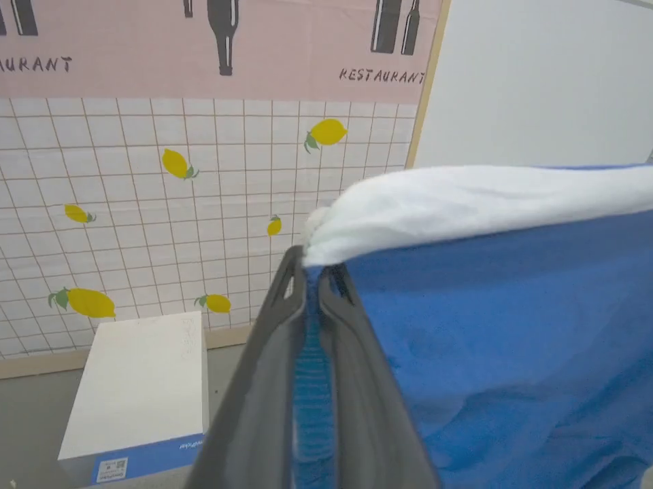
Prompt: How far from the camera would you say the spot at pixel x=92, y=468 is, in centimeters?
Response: 49 centimeters

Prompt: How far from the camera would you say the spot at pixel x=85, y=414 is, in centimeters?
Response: 52 centimeters

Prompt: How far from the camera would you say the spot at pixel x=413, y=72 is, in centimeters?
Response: 61 centimeters

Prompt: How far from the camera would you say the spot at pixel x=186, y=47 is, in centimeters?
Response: 46 centimeters

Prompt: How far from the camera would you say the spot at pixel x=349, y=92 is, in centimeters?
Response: 59 centimeters

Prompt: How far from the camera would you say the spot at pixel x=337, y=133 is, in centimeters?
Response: 62 centimeters

